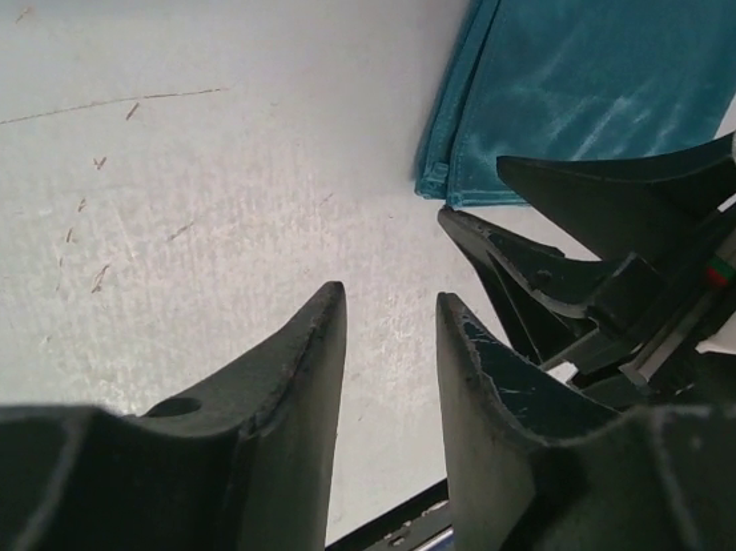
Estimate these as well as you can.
### Along the gripper's pointing direction, would the cloth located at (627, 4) lie beyond a 0.098 m advance?
Yes

### Please say whether the cloth lies to the right of the robot's hand.
Yes

